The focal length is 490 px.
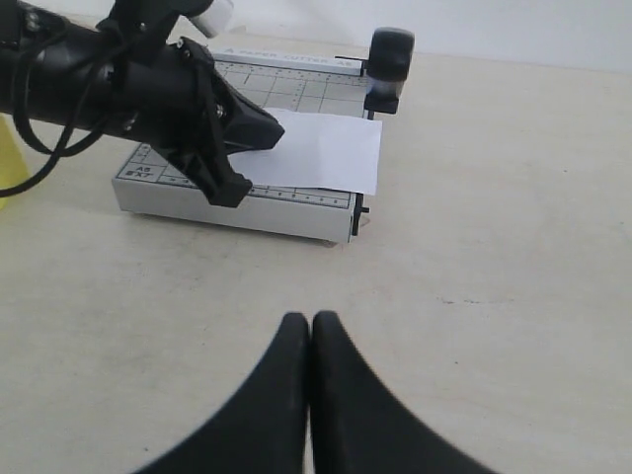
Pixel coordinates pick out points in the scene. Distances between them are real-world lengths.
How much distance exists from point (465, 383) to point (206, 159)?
0.20 metres

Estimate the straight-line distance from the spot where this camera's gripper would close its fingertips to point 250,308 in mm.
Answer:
208

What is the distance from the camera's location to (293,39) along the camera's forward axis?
64.4cm

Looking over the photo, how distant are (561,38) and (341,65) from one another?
0.29 m

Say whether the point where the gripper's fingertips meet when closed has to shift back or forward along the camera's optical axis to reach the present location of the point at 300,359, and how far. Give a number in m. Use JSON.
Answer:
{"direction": "back", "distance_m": 0.028}

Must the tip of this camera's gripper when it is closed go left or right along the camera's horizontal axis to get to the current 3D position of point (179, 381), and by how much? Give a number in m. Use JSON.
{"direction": "left", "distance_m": 0.076}

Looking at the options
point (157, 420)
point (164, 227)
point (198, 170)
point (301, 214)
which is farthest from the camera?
point (164, 227)

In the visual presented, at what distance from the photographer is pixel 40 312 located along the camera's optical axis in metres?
0.32

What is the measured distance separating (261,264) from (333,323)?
24.4 cm

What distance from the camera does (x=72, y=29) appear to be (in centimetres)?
25.1

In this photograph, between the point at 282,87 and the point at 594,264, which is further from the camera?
the point at 282,87

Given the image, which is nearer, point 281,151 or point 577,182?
point 281,151

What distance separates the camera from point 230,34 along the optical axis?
0.65 metres

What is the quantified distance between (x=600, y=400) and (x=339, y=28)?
19.70 inches

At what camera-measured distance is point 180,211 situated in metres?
0.37

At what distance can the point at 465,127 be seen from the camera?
1.623 ft

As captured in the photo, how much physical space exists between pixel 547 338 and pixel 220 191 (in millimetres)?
224

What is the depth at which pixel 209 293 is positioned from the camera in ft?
1.08

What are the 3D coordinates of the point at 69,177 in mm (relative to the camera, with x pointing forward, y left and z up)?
(417, 204, 28)

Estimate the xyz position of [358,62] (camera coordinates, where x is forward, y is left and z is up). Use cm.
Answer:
(49.2, -4.8, 14.8)

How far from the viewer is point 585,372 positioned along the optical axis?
11.63 inches

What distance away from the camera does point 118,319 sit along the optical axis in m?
0.31

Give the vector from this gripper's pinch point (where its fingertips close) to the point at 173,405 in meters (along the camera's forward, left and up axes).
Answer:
(0.152, 0.077, -0.074)

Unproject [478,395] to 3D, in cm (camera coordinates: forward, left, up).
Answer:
(28.3, -9.6, -10.7)

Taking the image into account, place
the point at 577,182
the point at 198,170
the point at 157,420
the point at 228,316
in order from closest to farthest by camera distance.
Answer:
the point at 157,420 < the point at 198,170 < the point at 228,316 < the point at 577,182

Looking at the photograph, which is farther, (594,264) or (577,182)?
(577,182)
